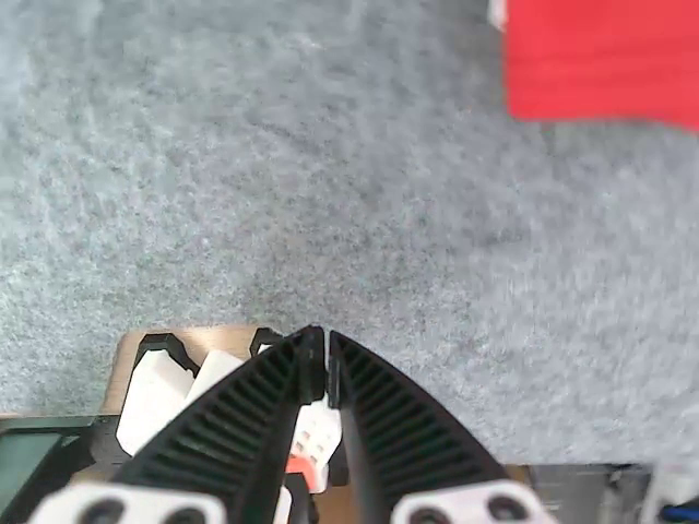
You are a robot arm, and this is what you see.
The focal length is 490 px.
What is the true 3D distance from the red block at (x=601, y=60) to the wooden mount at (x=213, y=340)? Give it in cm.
19
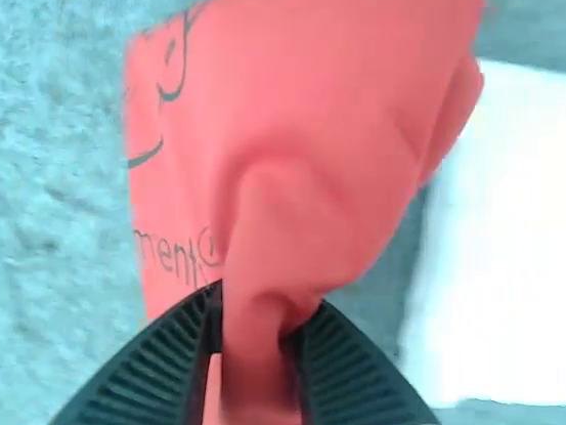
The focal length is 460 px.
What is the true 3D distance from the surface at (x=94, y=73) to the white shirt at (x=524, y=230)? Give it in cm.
23
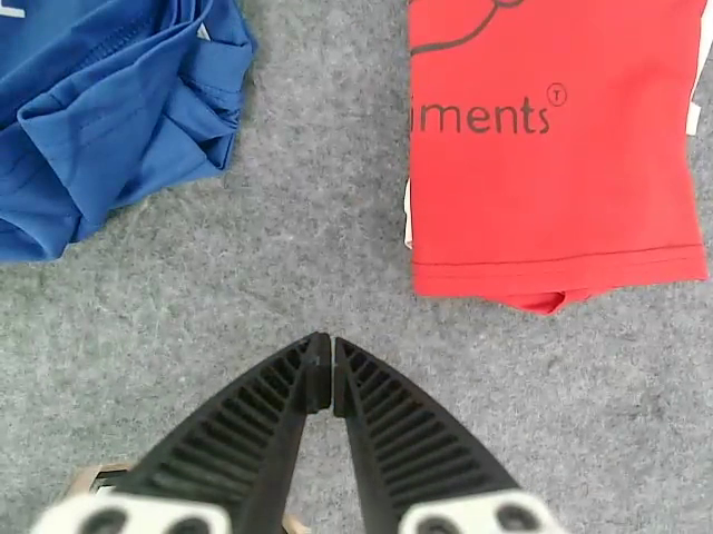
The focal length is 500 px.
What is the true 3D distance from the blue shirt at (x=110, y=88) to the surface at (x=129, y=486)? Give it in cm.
16
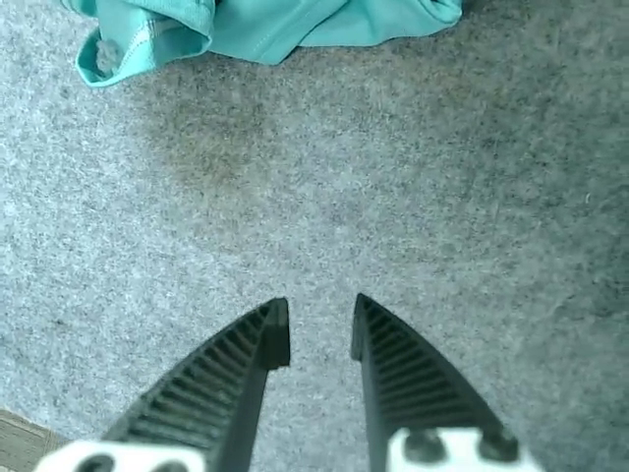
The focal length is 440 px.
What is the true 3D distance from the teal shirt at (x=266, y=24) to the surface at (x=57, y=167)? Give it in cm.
16
